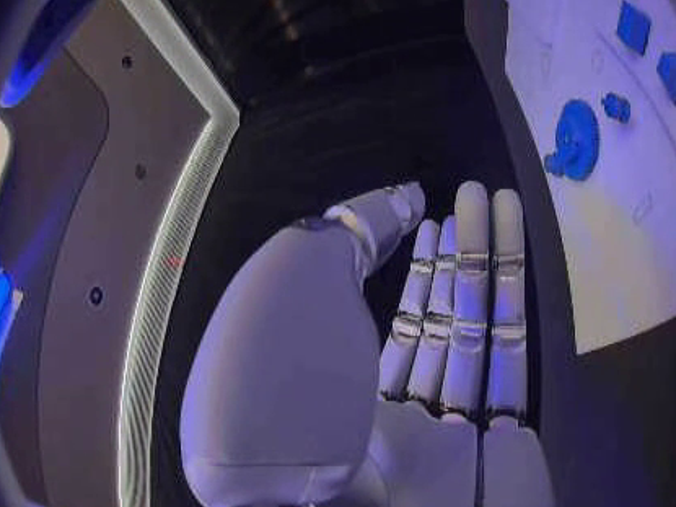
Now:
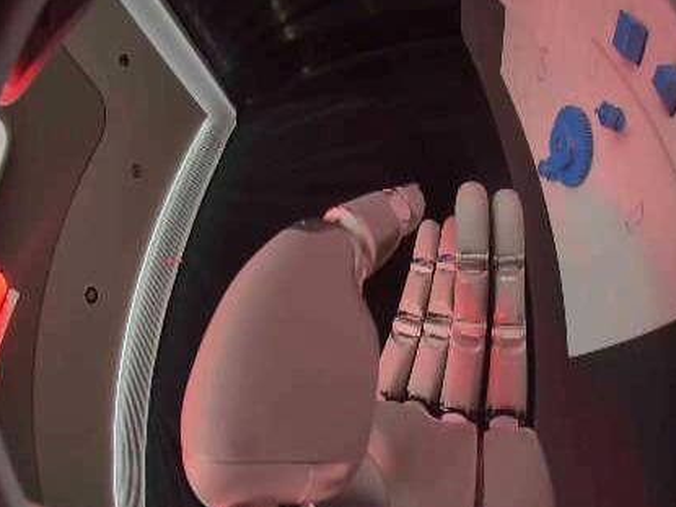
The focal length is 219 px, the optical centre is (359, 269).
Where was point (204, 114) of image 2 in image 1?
[207, 115]
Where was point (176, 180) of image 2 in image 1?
[180, 180]
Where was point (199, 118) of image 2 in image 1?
[202, 119]
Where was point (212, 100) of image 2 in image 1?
[215, 101]
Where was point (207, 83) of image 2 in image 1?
[210, 85]
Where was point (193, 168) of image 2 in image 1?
[196, 169]
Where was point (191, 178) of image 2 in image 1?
[194, 179]
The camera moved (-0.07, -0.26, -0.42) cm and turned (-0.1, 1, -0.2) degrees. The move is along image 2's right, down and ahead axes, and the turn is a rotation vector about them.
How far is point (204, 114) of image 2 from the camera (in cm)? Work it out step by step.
Match in image 1: (207, 115)
Lens distortion: too large to triangulate
Depth by eye ≈ 119.7 cm
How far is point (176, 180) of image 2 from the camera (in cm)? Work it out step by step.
Match in image 1: (180, 180)
Lens distortion: too large to triangulate
Depth by eye ≈ 109.8 cm
